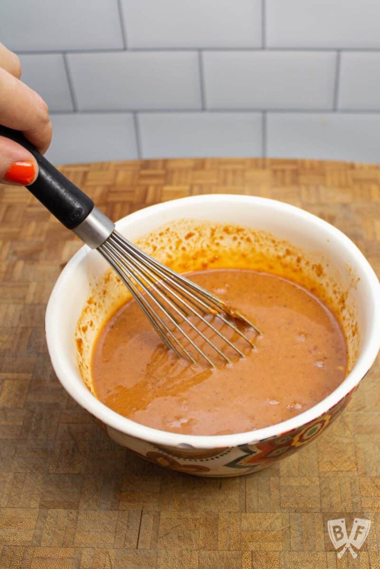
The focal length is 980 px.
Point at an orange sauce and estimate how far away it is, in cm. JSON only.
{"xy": [239, 384], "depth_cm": 45.7}
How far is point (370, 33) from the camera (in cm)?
67.4
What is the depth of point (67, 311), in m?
0.460
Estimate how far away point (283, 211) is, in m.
0.499
